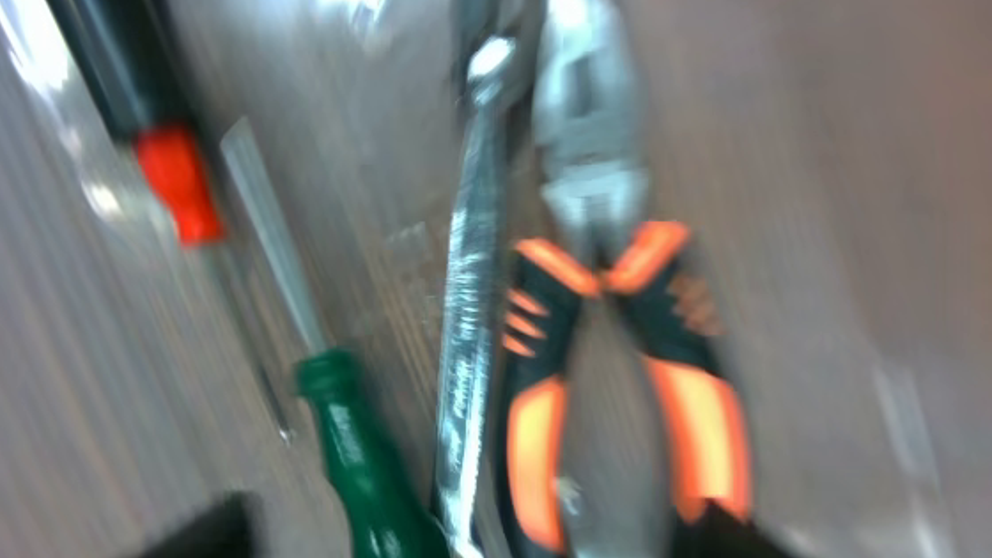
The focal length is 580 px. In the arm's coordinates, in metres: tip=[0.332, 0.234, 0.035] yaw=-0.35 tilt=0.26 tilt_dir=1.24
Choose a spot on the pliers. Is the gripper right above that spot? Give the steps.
Pliers: pixel (587, 112)
Where the gripper would land: (473, 445)
Gap right in the picture ~ 0.024 m
Gap up in the picture ~ 0.072 m
Picture right, in the arm's axes = (cos(yaw), sin(yaw)) = (cos(-0.35), sin(-0.35)) = (0.939, -0.343)
Picture up, in the arm's axes = (-sin(yaw), cos(yaw)) = (0.343, 0.939)
Move = gap right * picture right + gap up * picture up = 0.024 * (0.939, -0.343) + 0.072 * (0.343, 0.939) = (0.047, 0.059) m
Goal = tip + move = (0.332, 0.234) + (0.047, 0.059) = (0.379, 0.293) m
Distance to move = sqrt(0.047**2 + 0.059**2) = 0.075 m
Lined up (within 0.02 m)? 0.075 >= 0.02, so no
